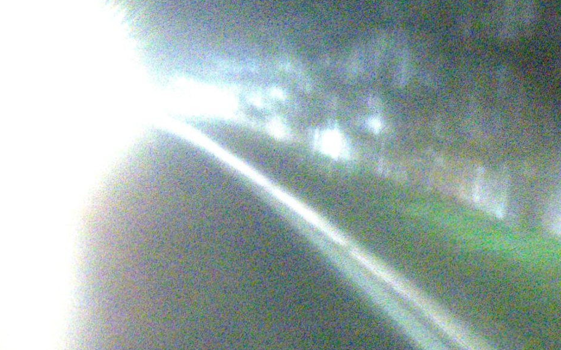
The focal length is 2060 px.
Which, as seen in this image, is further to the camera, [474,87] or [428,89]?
[428,89]

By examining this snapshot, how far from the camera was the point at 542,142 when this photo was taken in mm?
16805

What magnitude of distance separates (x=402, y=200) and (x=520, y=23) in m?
2.99

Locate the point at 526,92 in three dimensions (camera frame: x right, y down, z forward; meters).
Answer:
(2.06, -0.69, 17.43)

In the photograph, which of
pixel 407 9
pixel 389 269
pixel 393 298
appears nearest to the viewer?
pixel 393 298

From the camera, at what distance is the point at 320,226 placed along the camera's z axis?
20.2 metres

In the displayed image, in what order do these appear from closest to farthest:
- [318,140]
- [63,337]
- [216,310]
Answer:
[63,337], [216,310], [318,140]

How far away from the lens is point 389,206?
20782mm

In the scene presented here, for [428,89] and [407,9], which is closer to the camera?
[428,89]

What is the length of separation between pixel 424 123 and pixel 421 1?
272 cm

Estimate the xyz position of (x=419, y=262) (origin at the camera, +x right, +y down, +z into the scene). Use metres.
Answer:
(1.03, 0.64, 15.41)

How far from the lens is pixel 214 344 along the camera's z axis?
11.3 metres

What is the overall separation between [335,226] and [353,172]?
22.1 feet

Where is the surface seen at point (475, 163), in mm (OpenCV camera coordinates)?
(1848, -107, 19621)

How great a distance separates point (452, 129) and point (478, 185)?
239cm

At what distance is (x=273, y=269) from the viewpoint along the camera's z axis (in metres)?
15.9

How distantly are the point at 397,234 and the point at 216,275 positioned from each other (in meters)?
2.78

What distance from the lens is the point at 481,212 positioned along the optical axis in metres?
18.0

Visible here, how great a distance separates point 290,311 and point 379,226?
18.5 feet

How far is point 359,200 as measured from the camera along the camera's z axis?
2173 cm

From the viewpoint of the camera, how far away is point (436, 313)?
1302 centimetres

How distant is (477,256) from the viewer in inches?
600

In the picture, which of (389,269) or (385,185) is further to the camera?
(385,185)
